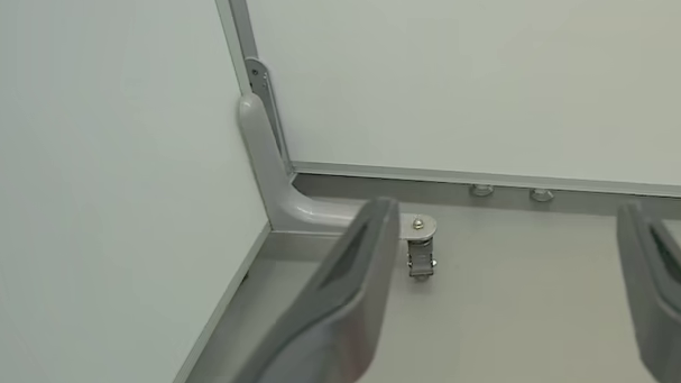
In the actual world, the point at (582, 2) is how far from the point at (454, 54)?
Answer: ~0.166 m
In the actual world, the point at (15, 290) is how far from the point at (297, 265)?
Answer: ~0.422 m
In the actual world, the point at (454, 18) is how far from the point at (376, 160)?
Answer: ~0.243 m
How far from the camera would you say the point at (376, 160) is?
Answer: ~0.803 m
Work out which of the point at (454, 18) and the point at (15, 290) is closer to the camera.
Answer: The point at (15, 290)
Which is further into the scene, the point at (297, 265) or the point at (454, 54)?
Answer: The point at (297, 265)
